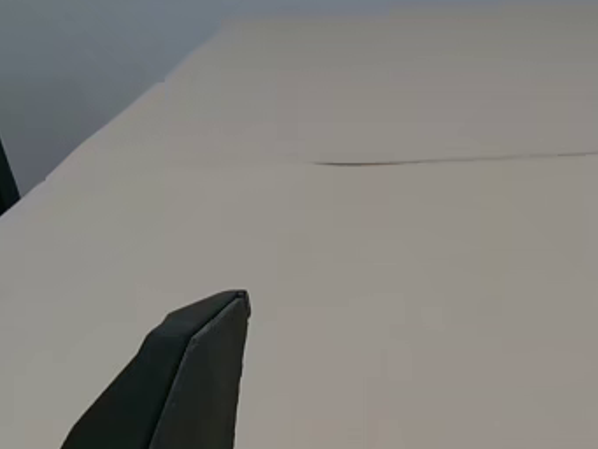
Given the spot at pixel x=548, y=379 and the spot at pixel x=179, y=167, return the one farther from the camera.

The spot at pixel x=179, y=167.

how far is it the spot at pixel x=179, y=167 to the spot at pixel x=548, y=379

29.8 centimeters.

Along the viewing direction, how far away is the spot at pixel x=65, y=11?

115.1 centimeters.

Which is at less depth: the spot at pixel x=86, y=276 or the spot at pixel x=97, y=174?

The spot at pixel x=86, y=276.

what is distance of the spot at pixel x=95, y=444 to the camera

8.3 centimeters.

